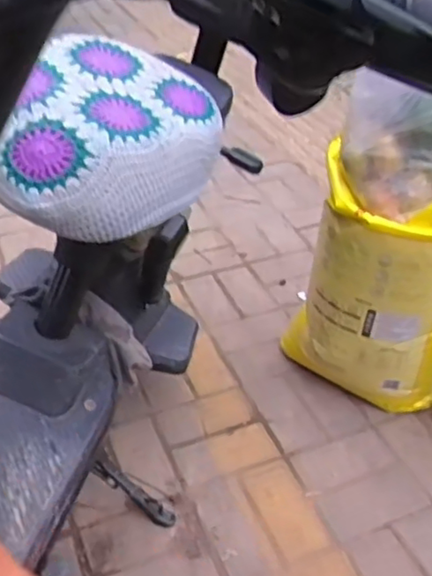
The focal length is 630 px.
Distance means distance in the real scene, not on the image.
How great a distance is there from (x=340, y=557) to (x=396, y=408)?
328mm

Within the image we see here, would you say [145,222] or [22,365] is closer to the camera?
[145,222]

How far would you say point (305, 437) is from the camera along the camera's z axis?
1179 millimetres

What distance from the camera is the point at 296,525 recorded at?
3.431ft

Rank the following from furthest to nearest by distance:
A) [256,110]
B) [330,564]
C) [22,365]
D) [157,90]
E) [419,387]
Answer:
[256,110], [419,387], [330,564], [22,365], [157,90]

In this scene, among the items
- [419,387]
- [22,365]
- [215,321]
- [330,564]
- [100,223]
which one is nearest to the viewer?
[100,223]

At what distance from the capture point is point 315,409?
4.047 feet

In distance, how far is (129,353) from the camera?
3.236 feet

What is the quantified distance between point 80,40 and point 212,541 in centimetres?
77.4

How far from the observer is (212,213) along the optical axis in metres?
1.75

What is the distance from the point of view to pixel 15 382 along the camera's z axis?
84.3 cm

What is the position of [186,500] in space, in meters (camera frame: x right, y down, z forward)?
(-0.052, 0.373, 1.077)

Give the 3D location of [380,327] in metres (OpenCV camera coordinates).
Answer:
(0.283, 0.069, 1.085)

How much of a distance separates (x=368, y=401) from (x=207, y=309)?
1.442 ft

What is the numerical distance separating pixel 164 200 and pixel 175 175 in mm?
30

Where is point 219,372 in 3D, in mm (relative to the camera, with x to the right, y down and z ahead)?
(8, 179, 1319)

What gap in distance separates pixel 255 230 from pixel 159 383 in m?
0.58

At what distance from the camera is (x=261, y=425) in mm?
1206

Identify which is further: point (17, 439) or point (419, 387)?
point (419, 387)

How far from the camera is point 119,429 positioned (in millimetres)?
1195

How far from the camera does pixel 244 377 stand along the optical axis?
1300mm

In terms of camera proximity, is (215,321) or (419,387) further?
(215,321)

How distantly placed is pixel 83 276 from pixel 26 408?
193 millimetres
